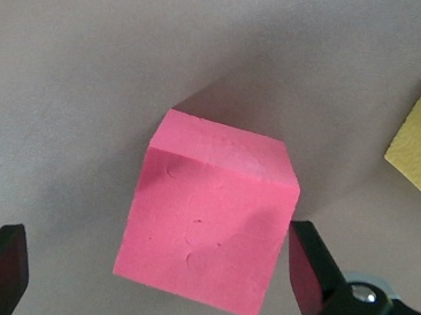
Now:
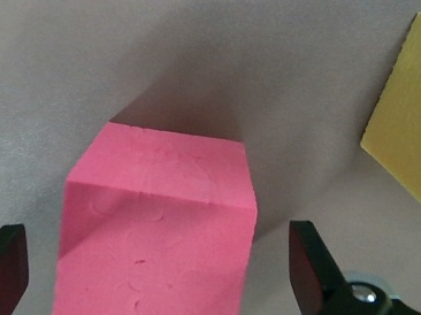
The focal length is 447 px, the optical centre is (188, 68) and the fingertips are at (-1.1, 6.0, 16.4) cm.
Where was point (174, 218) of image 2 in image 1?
[231, 189]
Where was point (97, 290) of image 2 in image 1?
[158, 240]
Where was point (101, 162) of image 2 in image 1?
[173, 137]
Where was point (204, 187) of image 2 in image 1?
[256, 169]
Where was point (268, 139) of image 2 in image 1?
[305, 142]
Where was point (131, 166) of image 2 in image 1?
[197, 144]
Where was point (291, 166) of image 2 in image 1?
[322, 167]
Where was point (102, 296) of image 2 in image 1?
[162, 245]
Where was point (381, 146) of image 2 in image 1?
[403, 158]
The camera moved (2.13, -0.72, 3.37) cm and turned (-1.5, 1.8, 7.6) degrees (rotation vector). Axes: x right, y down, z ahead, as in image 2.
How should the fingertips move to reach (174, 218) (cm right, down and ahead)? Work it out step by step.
Same point in image 1: (231, 189)
Lens distortion: small
Without the rotation = (231, 189) rotated by (1.5, -1.8, -7.6) degrees = (231, 170)
Disparity in x = 231 − 174 = 57 px
Pixels from centre = 231 − 188 = 43 px
Depth = (focal length × move right − pixels from centre × move ahead) ÷ disparity = (447 × 2.13 − 43 × 3.37) ÷ 57 = (952.11 − 144.91) ÷ 57 = 807.2 ÷ 57 = 14.2 cm
Right of the camera = (x − centre x) × depth ÷ focal length = (174 − 188) × 14.2 ÷ 447 = -0.4 cm
Down from the camera = (y − centre y) × depth ÷ focal length = (218 − 68) × 14.2 ÷ 447 = 4.8 cm
From the fingertips = (right, down, depth) − fingertips = (-0.4, 4.8, 14.2) − (-1.1, 6.0, 16.4) = (0.7, -1.2, -2.2) cm
If I closed now, would that point be between the fingertips? maybe
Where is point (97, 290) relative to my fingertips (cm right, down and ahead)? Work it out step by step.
Same point in image 1: (158, 240)
Lens distortion: small
Without the rotation = (158, 240) rotated by (1.5, -1.8, -7.6) degrees = (166, 230)
Disparity in x = 166 − 97 = 69 px
Pixels from centre = 166 − 188 = -22 px
Depth = (focal length × move right − pixels from centre × move ahead) ÷ disparity = (447 × 2.13 − (-22) × 3.37) ÷ 69 = (952.11 − (-74.14)) ÷ 69 = 1026.25 ÷ 69 = 14.9 cm
Right of the camera = (x − centre x) × depth ÷ focal length = (97 − 188) × 14.9 ÷ 447 = -3.0 cm
Down from the camera = (y − centre y) × depth ÷ focal length = (290 − 68) × 14.9 ÷ 447 = 7.4 cm
From the fingertips = (right, down, depth) − fingertips = (-3.0, 7.4, 14.9) − (-1.1, 6.0, 16.4) = (-1.9, 1.4, -1.5) cm
If I closed now, would that point be between the fingertips? maybe
